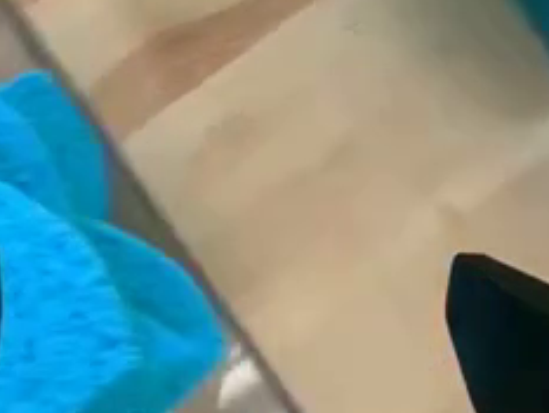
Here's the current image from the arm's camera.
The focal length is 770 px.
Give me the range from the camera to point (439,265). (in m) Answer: About 0.266 meters from the camera.
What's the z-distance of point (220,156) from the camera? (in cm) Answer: Roughly 25.8 centimeters.
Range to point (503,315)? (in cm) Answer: Approximately 9.9 centimeters.
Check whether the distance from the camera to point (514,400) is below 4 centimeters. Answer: no
